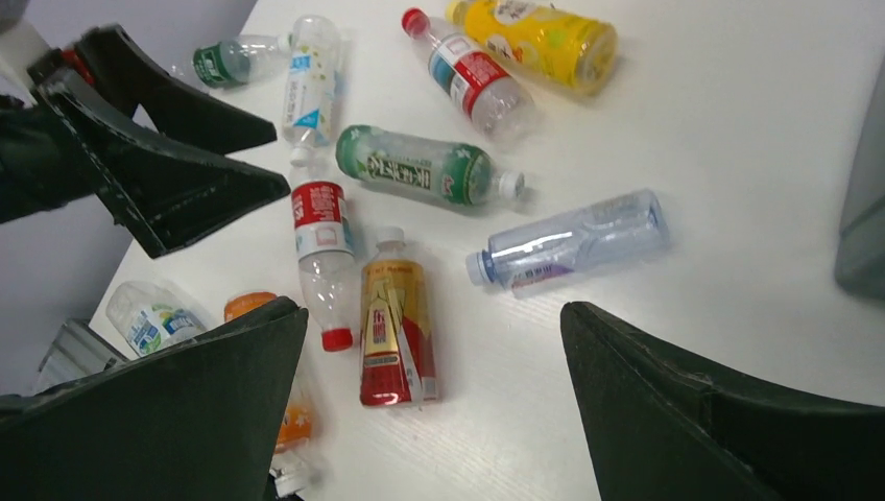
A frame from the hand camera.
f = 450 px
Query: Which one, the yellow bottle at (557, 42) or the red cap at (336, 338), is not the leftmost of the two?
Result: the yellow bottle
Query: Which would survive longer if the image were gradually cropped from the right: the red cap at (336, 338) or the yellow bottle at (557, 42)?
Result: the red cap
